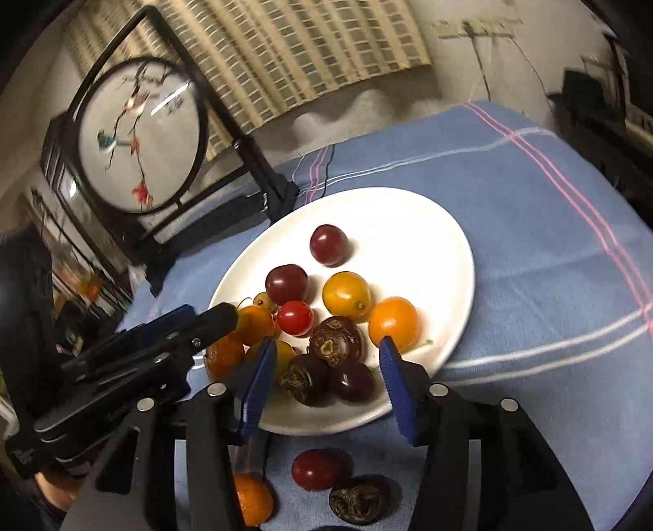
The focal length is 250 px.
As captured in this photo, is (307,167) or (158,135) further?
(307,167)

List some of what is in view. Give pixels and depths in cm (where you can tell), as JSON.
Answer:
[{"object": "cherry tomato", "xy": [295, 317], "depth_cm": 19.6}, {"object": "dark plum", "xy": [353, 382], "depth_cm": 13.8}, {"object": "chestnut", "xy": [359, 500]}, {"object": "orange", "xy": [251, 498]}, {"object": "white plate", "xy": [408, 229], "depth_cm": 22.5}, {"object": "red plum", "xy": [316, 468], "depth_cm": 11.6}]

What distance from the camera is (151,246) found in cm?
45.7

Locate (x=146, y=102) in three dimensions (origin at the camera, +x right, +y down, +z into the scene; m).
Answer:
(-0.284, -0.273, 0.240)

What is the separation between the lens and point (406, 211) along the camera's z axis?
0.230 m

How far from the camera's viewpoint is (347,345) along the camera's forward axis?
16.1 cm

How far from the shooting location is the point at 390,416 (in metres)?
0.142

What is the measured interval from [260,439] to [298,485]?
2.34 inches

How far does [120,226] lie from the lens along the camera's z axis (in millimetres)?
391

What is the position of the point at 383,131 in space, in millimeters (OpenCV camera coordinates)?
(115, -306, 453)

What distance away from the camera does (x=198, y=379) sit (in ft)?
0.773

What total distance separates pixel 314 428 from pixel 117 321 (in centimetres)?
294.0

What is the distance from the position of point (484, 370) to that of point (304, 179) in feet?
1.351

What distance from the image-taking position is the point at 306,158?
50.7cm

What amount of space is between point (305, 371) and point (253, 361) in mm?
61

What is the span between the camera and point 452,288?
6.25 inches

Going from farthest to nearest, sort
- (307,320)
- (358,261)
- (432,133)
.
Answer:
(432,133) > (358,261) > (307,320)

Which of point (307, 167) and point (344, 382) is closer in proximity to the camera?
point (344, 382)
